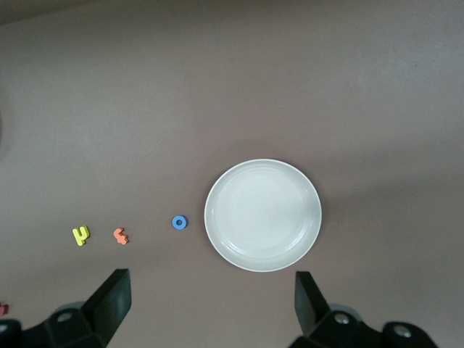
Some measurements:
Prompt: Which direction, left or right, aligns the end effector with the beige plate located at (263, 214)?
Response: Right

Prompt: Camera distance of the beige plate located at (263, 214), in mm?
Response: 496mm

